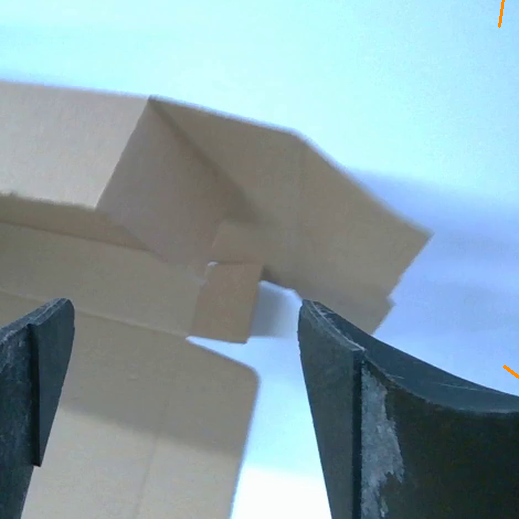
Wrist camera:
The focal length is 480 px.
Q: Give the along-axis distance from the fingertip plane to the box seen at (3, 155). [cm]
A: about 7.7 centimeters
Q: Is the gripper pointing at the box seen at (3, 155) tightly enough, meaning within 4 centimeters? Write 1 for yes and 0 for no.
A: 0
